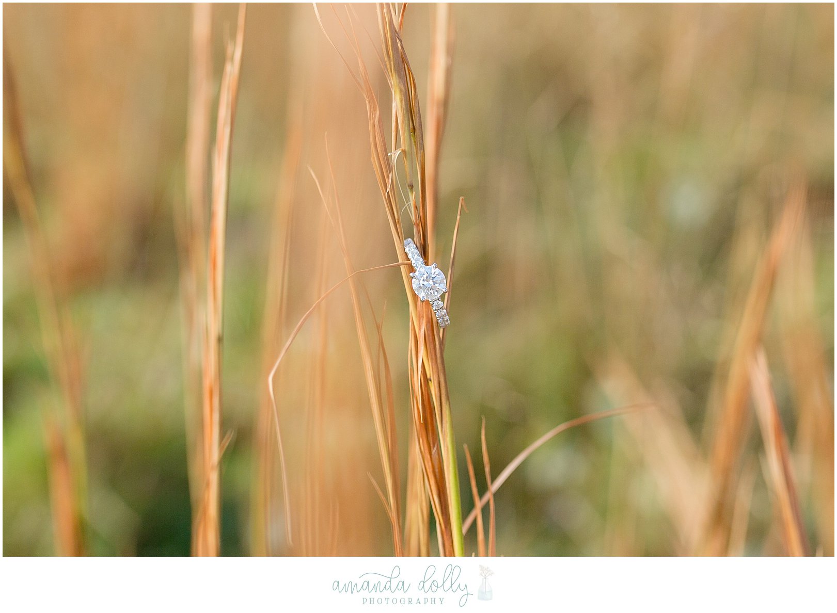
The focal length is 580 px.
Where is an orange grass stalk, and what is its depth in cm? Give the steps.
Pixel: (215, 301)
Edges: (207, 552), (240, 4)
Size in the image = √((240 - 207)² + (552 - 4)²) = 549 px
Physical size ≈ 13.2 cm
Depth = focal length · physical size / size in the image = 580 · 13.2 / 549 = 13.9 cm
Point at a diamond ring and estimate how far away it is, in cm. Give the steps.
Pixel: (428, 283)
Edges: (408, 238), (447, 324)
Size in the image = √((447 - 408)² + (324 - 238)²) = 94 px
Physical size ≈ 1.9 cm
Depth = focal length · physical size / size in the image = 580 · 1.9 / 94 = 11.7 cm
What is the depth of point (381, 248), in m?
0.173
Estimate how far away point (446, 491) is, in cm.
12.1
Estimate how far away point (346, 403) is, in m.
0.175
